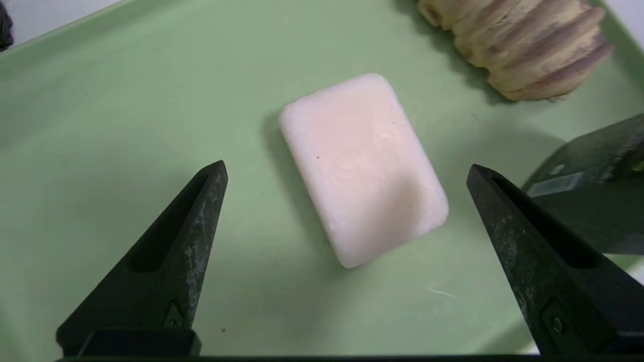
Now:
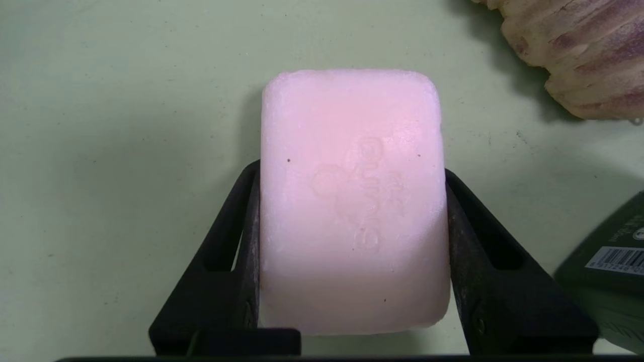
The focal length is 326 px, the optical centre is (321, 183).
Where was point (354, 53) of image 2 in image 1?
[353, 67]
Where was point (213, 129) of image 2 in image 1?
[259, 128]
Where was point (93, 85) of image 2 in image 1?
[169, 103]
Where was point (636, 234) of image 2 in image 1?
[551, 172]
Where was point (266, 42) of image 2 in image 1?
[290, 64]
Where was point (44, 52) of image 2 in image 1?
[132, 82]
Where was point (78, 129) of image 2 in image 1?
[161, 135]
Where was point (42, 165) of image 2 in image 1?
[138, 163]
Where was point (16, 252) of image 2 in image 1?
[126, 226]
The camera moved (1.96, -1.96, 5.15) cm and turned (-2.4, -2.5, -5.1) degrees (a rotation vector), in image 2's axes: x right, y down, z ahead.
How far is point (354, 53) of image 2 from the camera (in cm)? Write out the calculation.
In image 1: (353, 67)
Lens distortion: small
Corrected for the turn = (353, 67) rotated by (2.4, 2.5, 5.1) degrees = (379, 55)
Disparity in x = 379 − 354 = 25 px
Pixels from centre = 379 − 321 = 58 px
Depth = (focal length × move right − pixels from centre × move ahead) ÷ disparity = (326 × 1.96 − 58 × 5.15) ÷ 25 = (638.96 − 298.7) ÷ 25 = 340.26 ÷ 25 = 13.6 cm
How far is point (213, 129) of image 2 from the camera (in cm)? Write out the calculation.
In image 1: (259, 128)
Lens distortion: small
Corrected for the turn = (259, 128) rotated by (2.4, 2.5, 5.1) degrees = (279, 110)
Disparity in x = 279 − 213 = 66 px
Pixels from centre = 279 − 321 = -42 px
Depth = (focal length × move right − pixels from centre × move ahead) ÷ disparity = (326 × 1.96 − (-42) × 5.15) ÷ 66 = (638.96 − (-216.3)) ÷ 66 = 855.26 ÷ 66 = 13.0 cm
